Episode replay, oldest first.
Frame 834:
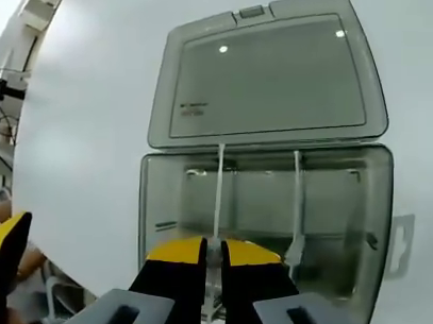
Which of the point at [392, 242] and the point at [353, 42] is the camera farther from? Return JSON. {"value": "point at [353, 42]"}
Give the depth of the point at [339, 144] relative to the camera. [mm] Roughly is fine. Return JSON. {"value_mm": 105}
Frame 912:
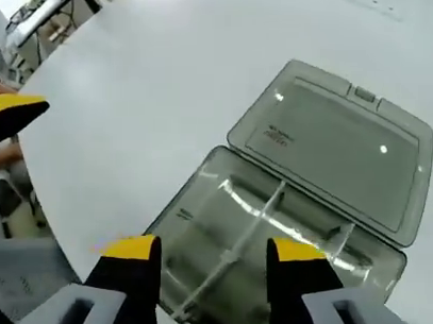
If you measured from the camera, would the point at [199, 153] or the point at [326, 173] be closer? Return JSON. {"value": "point at [326, 173]"}
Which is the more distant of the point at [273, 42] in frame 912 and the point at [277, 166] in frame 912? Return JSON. {"value": "point at [273, 42] in frame 912"}
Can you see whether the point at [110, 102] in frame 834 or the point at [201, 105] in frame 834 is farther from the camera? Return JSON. {"value": "point at [110, 102] in frame 834"}
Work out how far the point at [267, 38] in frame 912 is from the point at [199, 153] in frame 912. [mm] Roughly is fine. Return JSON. {"value_mm": 182}
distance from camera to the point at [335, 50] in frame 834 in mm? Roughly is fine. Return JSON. {"value_mm": 123}
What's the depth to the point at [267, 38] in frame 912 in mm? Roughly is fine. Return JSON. {"value_mm": 260}
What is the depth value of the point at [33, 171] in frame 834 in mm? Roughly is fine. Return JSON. {"value_mm": 366}
